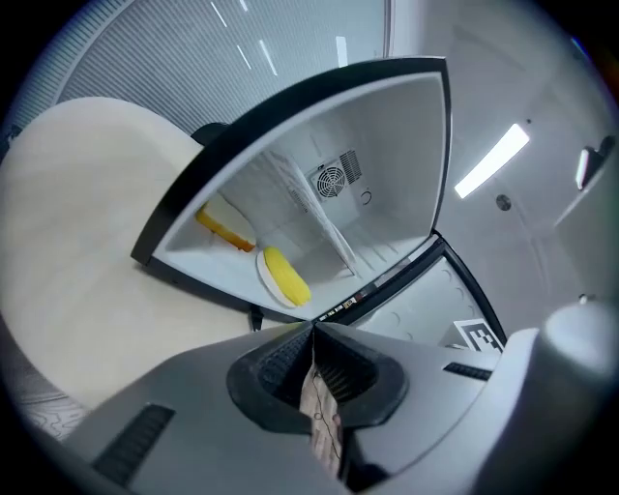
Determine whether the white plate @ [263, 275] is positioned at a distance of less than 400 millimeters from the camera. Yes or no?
Yes
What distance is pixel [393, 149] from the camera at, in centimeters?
About 24.5 centimeters from the camera.
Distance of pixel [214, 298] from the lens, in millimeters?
Pixel [214, 298] sits about 206 millimeters away.
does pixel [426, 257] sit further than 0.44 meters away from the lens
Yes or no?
No
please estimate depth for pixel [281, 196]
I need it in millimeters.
It's 334 millimeters away.
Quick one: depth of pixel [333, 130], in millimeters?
Its depth is about 265 millimeters.
